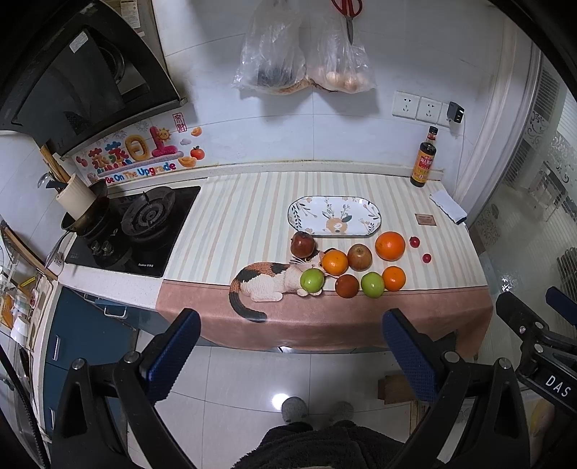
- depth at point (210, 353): 116.2 cm
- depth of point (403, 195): 71.2 cm
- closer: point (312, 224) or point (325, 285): Point (325, 285)
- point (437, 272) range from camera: 52.5 cm
